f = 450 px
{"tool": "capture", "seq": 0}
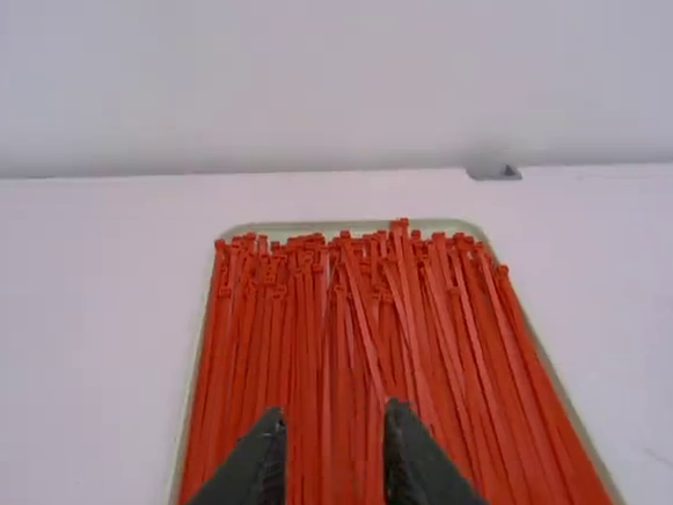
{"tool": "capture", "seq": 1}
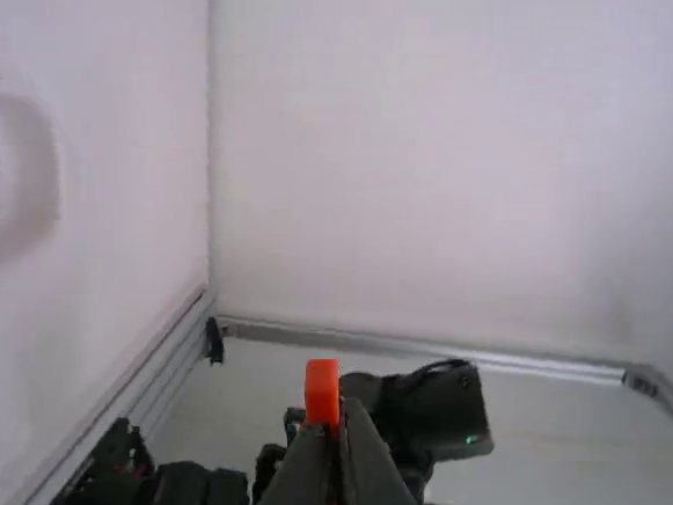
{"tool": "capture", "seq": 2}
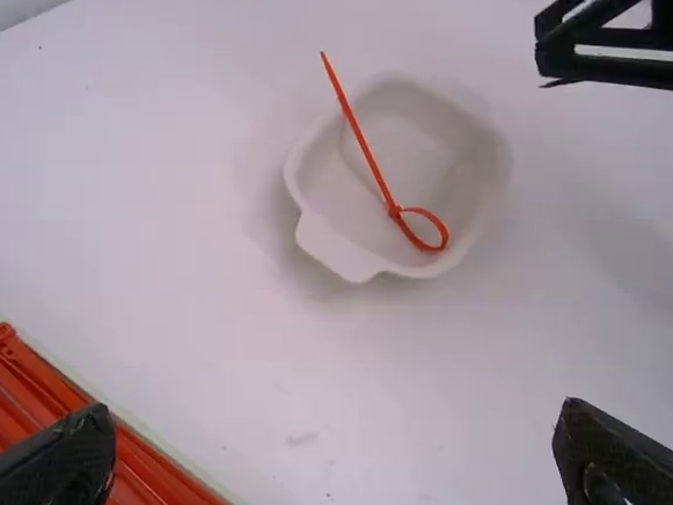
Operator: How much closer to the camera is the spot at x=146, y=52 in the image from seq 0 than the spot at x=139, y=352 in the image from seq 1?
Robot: 230 mm
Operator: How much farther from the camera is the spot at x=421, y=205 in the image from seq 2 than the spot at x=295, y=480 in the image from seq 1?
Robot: 313 mm
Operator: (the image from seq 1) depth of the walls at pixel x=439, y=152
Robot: About 885 mm
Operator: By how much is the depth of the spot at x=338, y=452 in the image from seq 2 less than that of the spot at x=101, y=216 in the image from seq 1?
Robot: 298 mm
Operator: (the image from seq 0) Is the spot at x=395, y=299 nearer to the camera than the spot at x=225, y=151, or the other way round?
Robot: The spot at x=395, y=299
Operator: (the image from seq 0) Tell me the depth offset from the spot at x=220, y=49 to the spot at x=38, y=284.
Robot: About -92 mm
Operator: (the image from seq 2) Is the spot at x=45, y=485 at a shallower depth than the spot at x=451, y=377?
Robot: Yes
